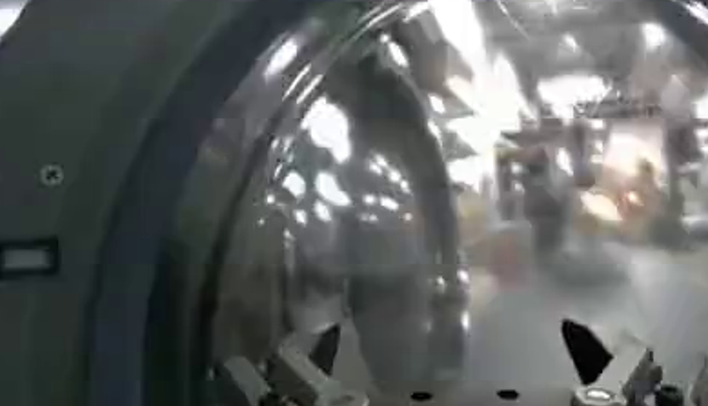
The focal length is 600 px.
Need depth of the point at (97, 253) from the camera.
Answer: 8.4 in.
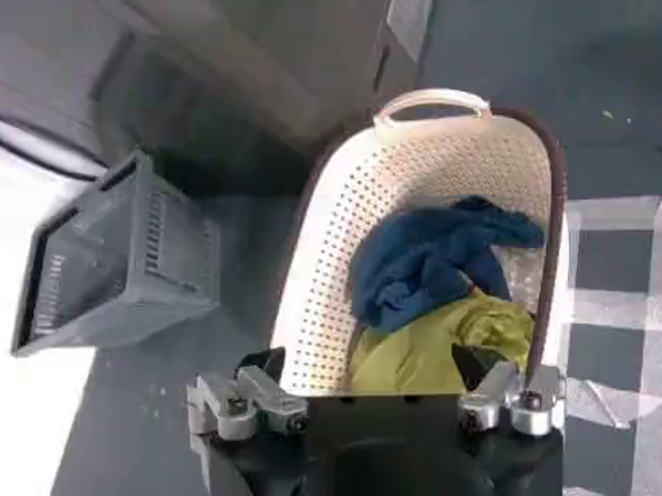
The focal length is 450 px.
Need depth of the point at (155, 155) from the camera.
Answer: 29.6 in.
